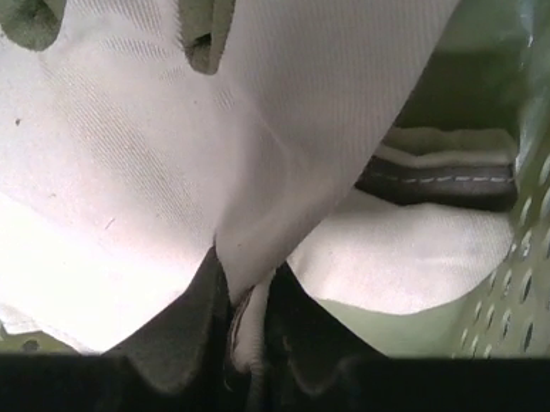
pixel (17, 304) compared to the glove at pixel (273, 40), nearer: the glove at pixel (273, 40)
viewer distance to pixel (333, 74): 8.7cm
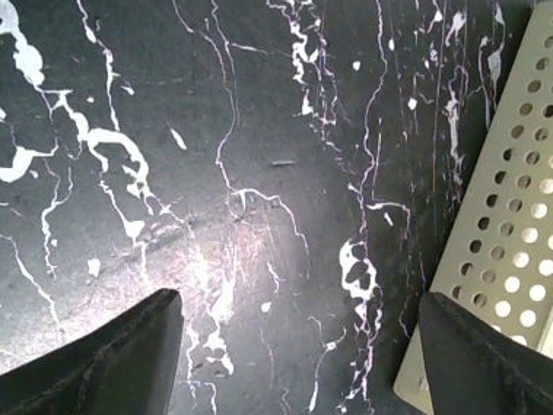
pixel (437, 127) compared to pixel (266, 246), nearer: pixel (266, 246)
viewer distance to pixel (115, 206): 22.2cm
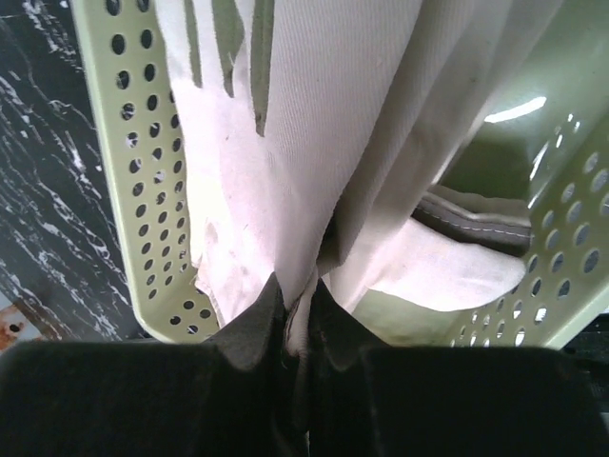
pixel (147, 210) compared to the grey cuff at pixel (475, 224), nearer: the grey cuff at pixel (475, 224)
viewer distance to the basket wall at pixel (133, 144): 18.9cm
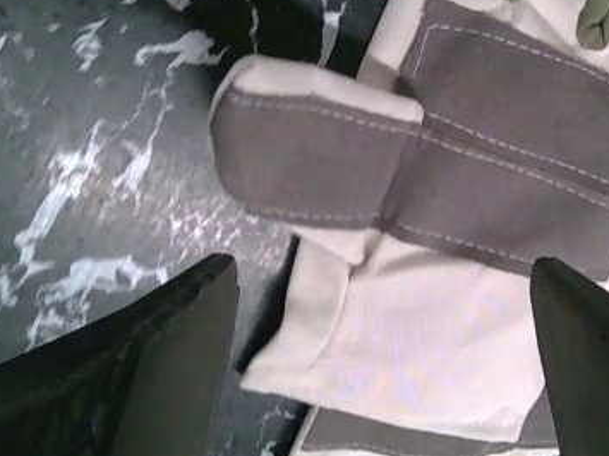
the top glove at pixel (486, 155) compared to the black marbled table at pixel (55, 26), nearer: the black marbled table
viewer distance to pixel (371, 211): 21.3cm
